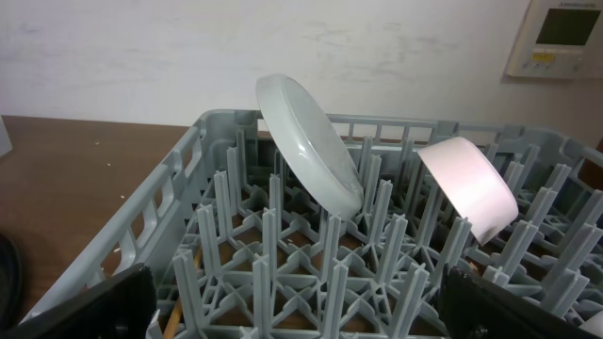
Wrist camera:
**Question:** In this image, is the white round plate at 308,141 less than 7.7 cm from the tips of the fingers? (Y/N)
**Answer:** N

